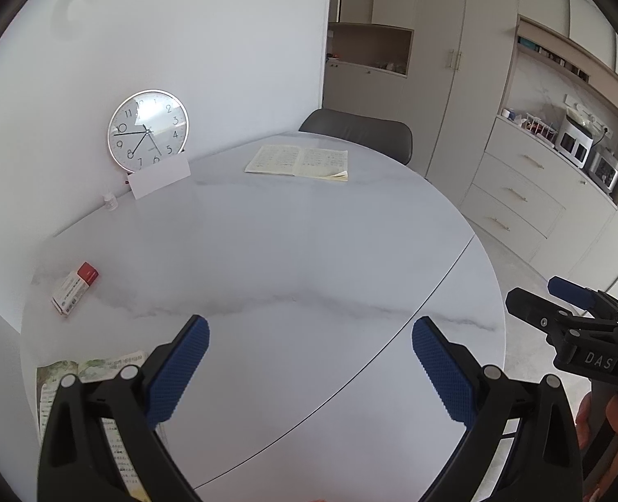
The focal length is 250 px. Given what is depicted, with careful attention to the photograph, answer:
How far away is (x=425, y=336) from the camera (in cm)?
10.1

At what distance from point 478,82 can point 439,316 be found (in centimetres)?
183.7

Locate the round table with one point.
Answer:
(315, 252)

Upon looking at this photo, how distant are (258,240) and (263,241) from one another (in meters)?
0.01

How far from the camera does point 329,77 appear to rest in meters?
2.17

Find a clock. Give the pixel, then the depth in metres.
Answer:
[148,129], 0.563 metres

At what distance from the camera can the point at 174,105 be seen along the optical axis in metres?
0.58

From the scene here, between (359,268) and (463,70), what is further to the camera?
(463,70)

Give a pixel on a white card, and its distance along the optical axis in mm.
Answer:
(159, 182), 641 mm

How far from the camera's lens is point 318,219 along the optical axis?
0.58 m

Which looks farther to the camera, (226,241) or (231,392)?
(226,241)

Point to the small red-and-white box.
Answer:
[74,289]

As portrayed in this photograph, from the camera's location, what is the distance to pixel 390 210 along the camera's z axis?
623mm

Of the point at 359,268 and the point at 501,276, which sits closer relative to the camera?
the point at 359,268

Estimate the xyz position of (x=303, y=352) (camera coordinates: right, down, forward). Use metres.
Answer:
(-0.009, 0.155, 0.365)

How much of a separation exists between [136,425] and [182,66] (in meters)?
0.83

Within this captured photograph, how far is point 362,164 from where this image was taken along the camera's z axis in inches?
31.06

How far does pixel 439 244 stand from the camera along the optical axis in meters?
0.55

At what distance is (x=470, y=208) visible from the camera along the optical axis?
1804 mm

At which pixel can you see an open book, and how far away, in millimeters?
[298, 162], 767 millimeters

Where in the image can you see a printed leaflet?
(90, 366)

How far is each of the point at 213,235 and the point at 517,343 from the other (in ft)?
5.75

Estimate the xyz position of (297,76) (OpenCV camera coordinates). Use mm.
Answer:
(-47, -699, 834)
